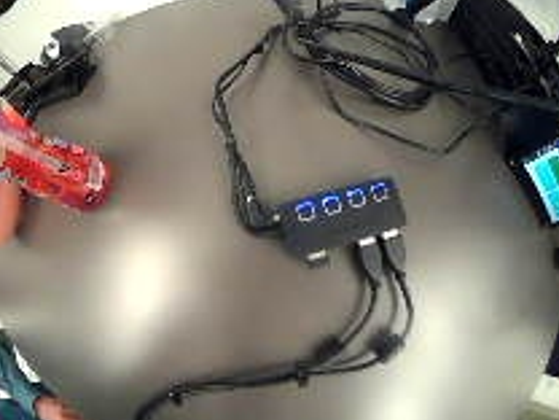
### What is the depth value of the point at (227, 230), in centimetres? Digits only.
14.5

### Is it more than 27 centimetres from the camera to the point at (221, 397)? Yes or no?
No

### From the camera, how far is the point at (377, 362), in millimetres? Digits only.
107

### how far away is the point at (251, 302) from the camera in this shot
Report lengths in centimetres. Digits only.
13.0

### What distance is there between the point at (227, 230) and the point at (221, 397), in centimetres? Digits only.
12.8

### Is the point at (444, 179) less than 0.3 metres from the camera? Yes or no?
Yes

